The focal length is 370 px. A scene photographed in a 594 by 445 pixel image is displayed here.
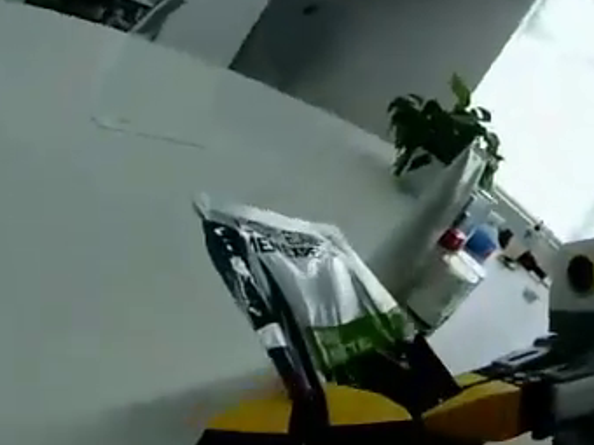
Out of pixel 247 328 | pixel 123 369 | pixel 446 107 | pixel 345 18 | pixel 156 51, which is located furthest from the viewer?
pixel 345 18

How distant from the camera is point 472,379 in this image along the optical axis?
6.44 inches

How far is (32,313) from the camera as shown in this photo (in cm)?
16.1

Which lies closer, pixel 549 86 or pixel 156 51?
pixel 156 51

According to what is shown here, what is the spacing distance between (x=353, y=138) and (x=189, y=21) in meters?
2.01

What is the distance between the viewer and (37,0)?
2.44 metres

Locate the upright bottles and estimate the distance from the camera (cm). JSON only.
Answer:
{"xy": [456, 267], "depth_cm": 21.4}

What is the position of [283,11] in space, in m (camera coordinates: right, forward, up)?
(-0.135, 3.219, 2.066)

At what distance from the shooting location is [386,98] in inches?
103.30

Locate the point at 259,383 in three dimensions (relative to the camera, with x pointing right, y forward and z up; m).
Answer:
(-0.024, 0.215, -0.100)

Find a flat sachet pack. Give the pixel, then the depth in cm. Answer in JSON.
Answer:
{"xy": [304, 287], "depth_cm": 14.7}

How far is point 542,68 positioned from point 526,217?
1.04 meters

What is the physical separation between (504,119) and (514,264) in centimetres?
151.3

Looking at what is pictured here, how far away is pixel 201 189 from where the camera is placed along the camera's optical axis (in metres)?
0.38

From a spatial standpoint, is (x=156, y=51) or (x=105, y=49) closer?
(x=105, y=49)

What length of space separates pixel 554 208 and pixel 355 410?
2484mm

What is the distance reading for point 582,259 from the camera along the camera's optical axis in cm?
17.5

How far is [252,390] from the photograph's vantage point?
0.21 m

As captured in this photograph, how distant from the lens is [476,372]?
0.571 feet

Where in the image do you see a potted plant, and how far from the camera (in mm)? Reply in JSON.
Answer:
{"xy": [444, 131], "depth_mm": 927}
